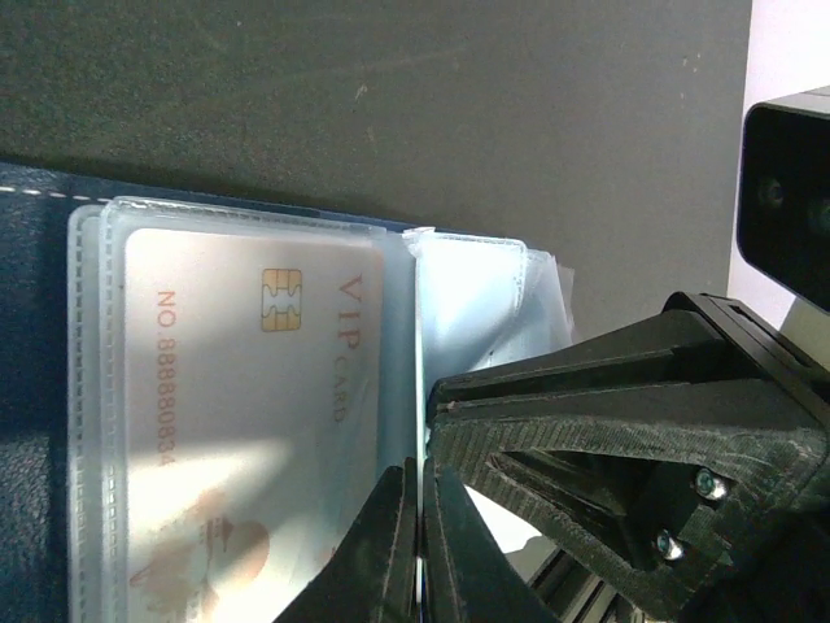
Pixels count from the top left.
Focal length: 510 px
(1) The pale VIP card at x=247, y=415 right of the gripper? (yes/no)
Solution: No.
